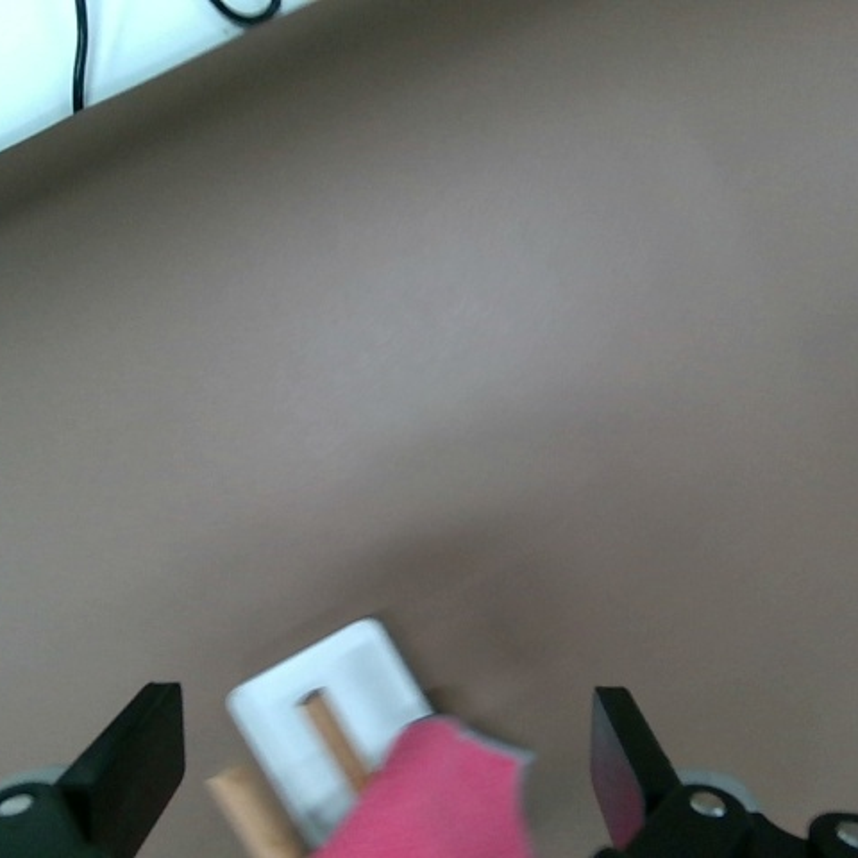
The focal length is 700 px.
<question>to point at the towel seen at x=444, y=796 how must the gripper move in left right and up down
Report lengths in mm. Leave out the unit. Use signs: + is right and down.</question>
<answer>[+14, +150]</answer>
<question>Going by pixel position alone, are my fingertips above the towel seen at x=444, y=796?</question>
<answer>yes</answer>
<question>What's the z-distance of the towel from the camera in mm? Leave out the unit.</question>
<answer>373</answer>
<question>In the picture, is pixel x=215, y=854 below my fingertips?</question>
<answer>yes</answer>
